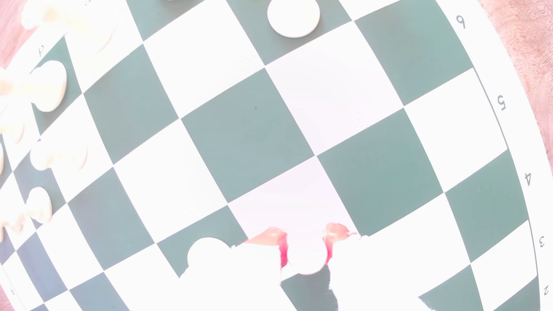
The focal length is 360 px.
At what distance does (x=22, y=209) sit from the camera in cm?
12.2

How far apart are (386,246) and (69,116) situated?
0.493 ft

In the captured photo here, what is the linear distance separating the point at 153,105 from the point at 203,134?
2.5cm

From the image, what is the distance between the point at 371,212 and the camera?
0.431 feet

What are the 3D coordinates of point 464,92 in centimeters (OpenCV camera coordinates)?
(7.0, -2.8, 12.5)

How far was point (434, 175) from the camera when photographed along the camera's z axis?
0.423ft

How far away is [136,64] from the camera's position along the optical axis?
0.424 ft

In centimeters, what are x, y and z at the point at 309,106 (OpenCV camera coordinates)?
(0.7, -2.1, 12.8)

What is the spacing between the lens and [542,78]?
0.122 meters

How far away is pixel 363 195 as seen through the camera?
0.429ft

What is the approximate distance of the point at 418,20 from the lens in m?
0.122

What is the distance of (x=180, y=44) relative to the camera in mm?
128

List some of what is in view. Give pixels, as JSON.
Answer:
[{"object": "pawn", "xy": [306, 260]}]

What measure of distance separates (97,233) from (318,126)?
110mm

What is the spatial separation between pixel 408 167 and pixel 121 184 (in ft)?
0.383
